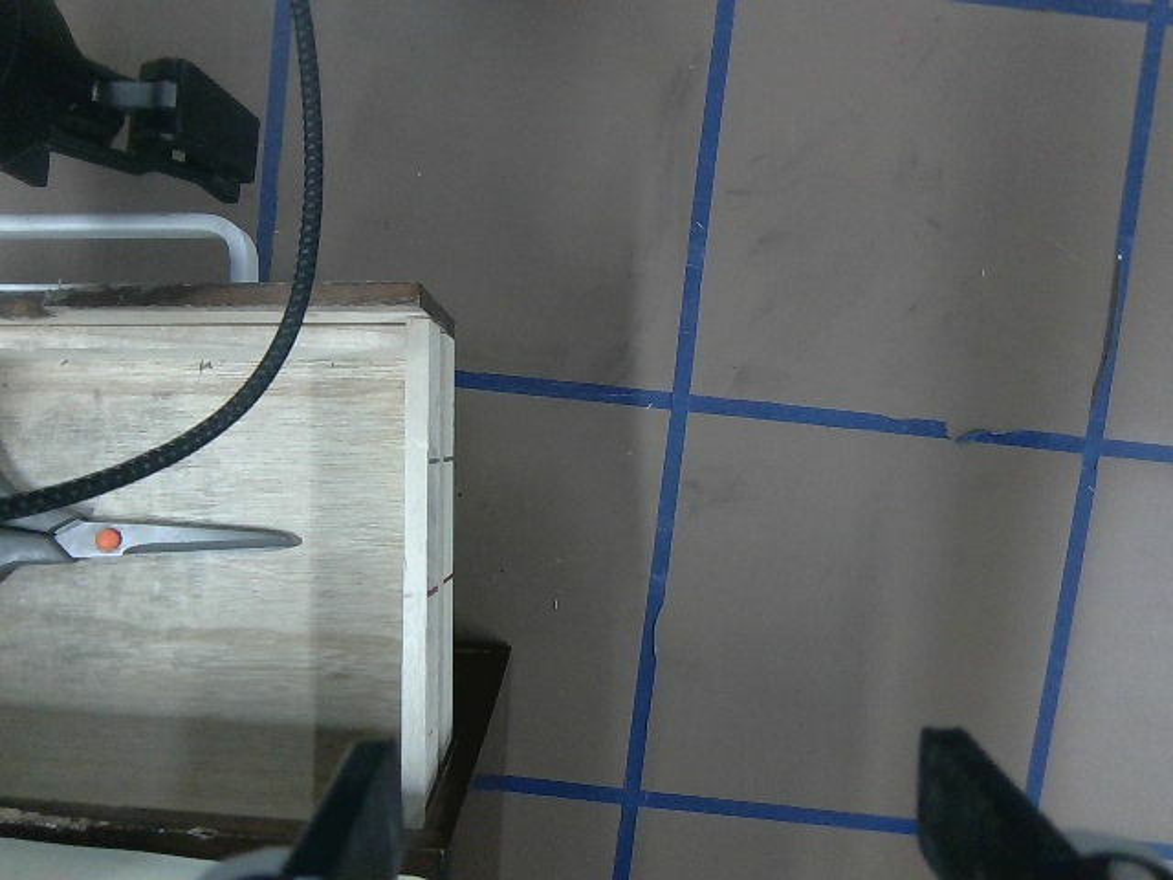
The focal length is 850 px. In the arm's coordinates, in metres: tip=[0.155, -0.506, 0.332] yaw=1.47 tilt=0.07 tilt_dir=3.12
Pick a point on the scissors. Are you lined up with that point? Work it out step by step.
Scissors: at (59, 536)
Spot straight below the gripper: (620, 522)
Gap right in the picture: about -0.249 m
Gap up in the picture: about 0.014 m
Picture right, in the arm's axes = (cos(yaw), sin(yaw)) = (cos(1.47), sin(1.47)) = (0.101, 0.995)
Picture up, in the arm's axes = (-sin(yaw), cos(yaw)) = (-0.995, 0.101)
Move = gap right * picture right + gap up * picture up = -0.249 * (0.101, 0.995) + 0.014 * (-0.995, 0.101) = (-0.039, -0.246) m
New position = tip + move = (0.155, -0.506) + (-0.039, -0.246) = (0.116, -0.752) m
Distance to move = sqrt((-0.039)^2 + (-0.246)^2) = 0.249 m
Lined up (within 0.02 m)? 0.249 >= 0.02, so no
